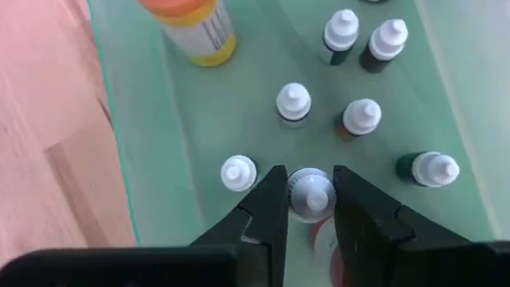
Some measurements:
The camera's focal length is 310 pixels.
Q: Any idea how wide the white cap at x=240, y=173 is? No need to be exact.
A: 18 mm, roughly.
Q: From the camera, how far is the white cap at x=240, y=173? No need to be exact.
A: Looks like 151 mm.
